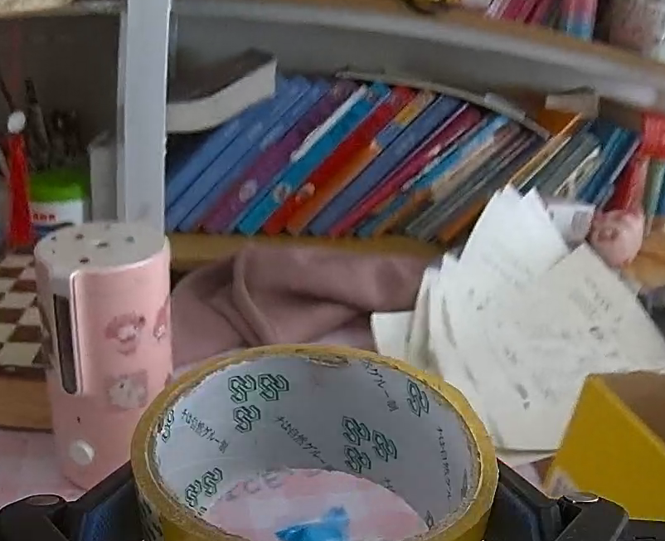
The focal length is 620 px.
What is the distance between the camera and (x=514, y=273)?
2.269 feet

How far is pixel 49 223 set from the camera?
2.128ft

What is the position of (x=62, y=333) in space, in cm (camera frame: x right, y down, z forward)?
(-15.2, 3.4, 32.4)

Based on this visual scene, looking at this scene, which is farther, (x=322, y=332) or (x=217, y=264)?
(x=217, y=264)

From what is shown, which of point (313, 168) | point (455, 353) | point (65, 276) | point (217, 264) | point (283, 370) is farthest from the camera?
point (313, 168)

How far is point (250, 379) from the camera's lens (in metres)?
0.16

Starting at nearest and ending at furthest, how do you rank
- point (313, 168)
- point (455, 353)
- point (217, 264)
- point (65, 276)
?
point (65, 276)
point (455, 353)
point (217, 264)
point (313, 168)

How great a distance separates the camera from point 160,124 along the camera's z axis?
573mm

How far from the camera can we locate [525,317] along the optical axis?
650 mm

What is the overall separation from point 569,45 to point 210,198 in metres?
0.46

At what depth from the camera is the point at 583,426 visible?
14.20 inches

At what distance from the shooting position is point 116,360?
0.34 metres

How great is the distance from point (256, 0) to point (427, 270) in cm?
32.7

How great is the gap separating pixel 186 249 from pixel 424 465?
1.856 ft

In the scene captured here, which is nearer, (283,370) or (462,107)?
(283,370)

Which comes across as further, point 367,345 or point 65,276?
point 367,345

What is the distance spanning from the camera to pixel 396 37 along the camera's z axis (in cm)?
83.2

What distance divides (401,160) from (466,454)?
63.8 cm

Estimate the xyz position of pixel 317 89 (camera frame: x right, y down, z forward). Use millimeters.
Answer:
(-16, -207, 688)

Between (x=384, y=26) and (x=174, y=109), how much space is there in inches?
10.61

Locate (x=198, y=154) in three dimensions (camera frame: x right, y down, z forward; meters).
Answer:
(-0.151, -0.132, 0.684)

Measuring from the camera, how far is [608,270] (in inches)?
28.70

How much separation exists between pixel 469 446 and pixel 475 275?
1.796ft
